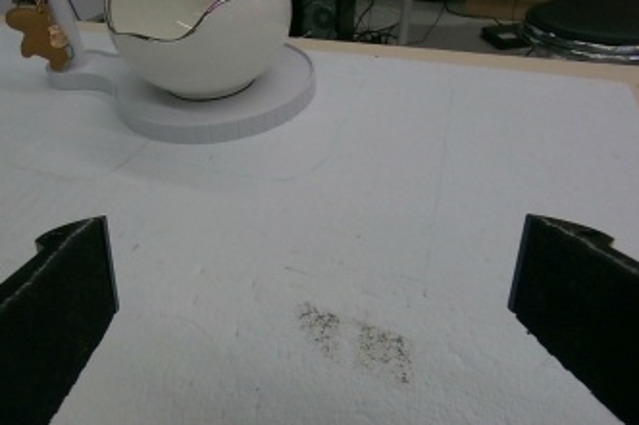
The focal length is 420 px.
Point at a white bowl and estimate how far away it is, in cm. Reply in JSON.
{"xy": [197, 33], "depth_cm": 25.7}
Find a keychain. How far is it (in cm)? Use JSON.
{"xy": [45, 43], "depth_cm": 35.9}
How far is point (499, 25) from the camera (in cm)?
200.4
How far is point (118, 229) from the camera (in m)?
0.239
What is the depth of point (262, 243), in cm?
22.4
